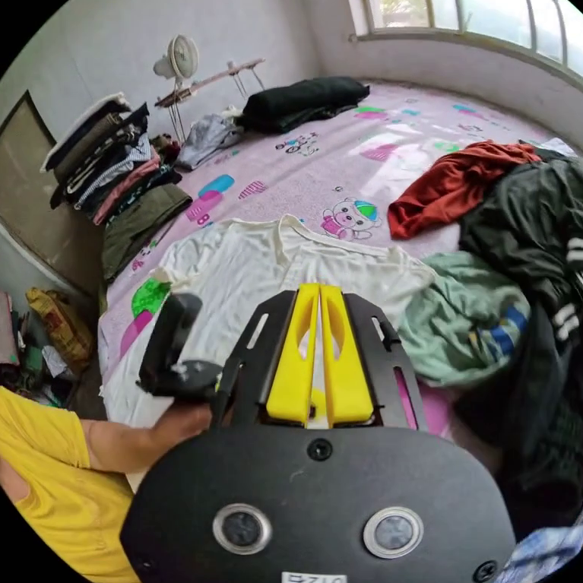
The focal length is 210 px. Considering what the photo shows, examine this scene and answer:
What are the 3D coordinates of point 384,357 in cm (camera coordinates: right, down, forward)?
(3.4, 2.5, 7.2)

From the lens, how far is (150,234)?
0.601m

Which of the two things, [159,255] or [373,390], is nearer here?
[373,390]

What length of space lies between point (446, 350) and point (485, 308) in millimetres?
77

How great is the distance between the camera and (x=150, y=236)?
0.612 meters

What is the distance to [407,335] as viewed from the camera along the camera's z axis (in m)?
0.252

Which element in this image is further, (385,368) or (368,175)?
(368,175)

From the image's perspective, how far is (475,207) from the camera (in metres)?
0.317

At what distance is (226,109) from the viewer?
0.979 metres

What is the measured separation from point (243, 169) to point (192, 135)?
1.989 feet

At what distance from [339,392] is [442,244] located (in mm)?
377

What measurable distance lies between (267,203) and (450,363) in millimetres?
503

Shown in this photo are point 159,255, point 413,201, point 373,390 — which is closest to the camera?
point 373,390

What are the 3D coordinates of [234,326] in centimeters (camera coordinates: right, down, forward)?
(-9.7, 5.9, 35.5)

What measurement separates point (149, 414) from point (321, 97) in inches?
48.83

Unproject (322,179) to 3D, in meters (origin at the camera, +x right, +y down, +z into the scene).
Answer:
(0.076, -0.289, 0.503)

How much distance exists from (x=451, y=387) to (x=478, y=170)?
428mm

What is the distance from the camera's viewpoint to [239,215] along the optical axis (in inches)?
20.16

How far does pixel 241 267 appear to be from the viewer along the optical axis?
41.4cm

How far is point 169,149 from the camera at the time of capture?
972mm

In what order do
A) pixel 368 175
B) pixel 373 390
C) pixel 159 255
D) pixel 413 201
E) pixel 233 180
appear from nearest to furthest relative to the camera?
pixel 373 390
pixel 413 201
pixel 368 175
pixel 159 255
pixel 233 180

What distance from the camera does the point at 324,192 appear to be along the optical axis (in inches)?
18.57

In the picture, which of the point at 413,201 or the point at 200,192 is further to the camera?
the point at 200,192
